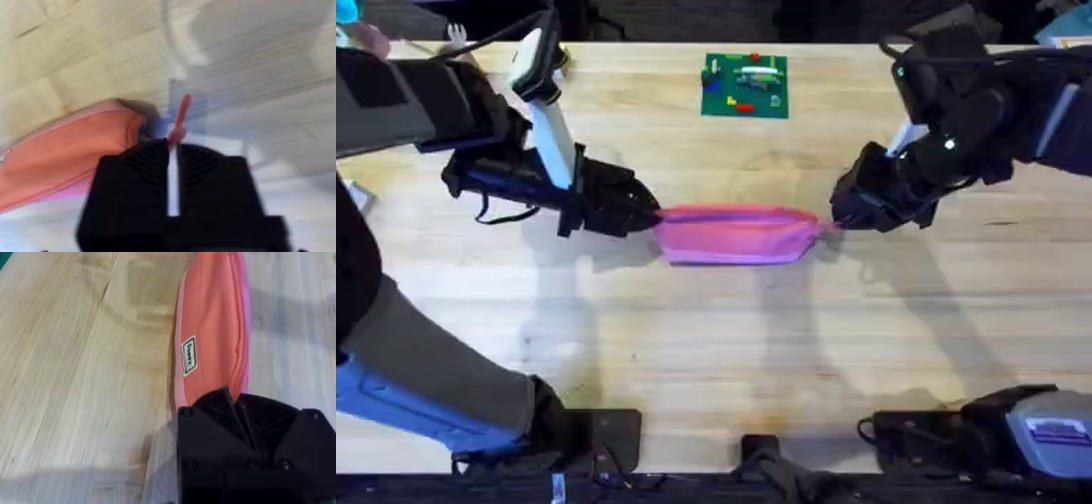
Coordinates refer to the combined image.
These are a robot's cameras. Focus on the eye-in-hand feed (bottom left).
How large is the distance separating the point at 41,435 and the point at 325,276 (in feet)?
1.566

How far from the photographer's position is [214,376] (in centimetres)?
21.0

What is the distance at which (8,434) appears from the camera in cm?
23.0

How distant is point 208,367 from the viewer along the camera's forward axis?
0.216 m

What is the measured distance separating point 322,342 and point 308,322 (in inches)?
1.41

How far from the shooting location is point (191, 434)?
0.429ft

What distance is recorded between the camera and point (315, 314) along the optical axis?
1.248 ft

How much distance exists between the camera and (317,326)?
37.0 centimetres

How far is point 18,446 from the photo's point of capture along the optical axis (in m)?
0.228

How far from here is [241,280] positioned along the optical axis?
21.4cm

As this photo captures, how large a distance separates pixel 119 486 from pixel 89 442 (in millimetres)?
49

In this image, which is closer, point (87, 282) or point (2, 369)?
point (2, 369)

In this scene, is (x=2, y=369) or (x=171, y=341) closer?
(x=2, y=369)

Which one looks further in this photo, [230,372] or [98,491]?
[98,491]

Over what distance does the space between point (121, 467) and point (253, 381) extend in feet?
0.592

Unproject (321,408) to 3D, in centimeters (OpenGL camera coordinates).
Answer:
(19.0, -3.8, -31.2)

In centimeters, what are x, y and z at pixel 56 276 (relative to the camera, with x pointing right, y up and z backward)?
(-13.4, 12.1, -31.0)
